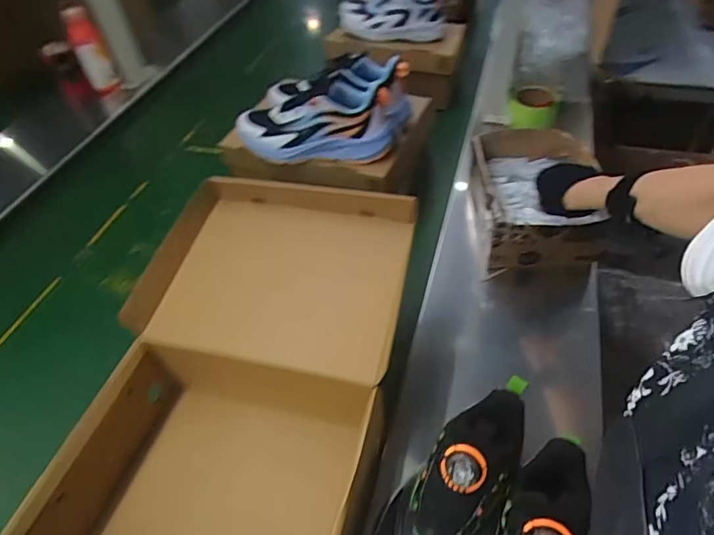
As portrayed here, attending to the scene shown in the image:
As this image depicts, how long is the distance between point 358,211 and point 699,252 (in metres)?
0.403

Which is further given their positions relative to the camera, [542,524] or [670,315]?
[670,315]

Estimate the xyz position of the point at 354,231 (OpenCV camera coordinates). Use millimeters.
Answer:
(-4, -49, 650)

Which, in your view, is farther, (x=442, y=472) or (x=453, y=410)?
(x=453, y=410)

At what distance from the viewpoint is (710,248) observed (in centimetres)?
31.7

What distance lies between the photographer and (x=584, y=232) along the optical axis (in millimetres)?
650

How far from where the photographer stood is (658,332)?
2.828ft

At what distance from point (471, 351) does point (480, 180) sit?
0.926 feet

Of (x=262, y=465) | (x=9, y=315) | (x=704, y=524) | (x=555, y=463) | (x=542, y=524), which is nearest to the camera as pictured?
(x=704, y=524)

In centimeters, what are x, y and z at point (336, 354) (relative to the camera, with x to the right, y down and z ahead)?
(-2.6, 11.2, 61.2)

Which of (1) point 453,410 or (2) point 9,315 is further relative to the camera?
(2) point 9,315

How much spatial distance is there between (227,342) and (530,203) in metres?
0.510

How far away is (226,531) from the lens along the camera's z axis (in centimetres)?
56.5

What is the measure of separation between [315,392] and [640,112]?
102.8 centimetres

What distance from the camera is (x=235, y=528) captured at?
1.865 ft

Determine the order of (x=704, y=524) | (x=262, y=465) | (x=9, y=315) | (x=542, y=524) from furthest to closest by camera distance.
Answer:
(x=9, y=315) > (x=262, y=465) > (x=542, y=524) > (x=704, y=524)

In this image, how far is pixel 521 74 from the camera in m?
0.913

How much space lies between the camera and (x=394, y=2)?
2.890ft

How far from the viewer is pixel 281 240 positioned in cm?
63.3

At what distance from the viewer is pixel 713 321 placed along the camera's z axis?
25.8 centimetres

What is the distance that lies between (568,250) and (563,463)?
13.49 inches

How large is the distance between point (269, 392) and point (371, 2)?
758mm

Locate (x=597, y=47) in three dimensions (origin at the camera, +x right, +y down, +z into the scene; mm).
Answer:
(573, -524, 1130)
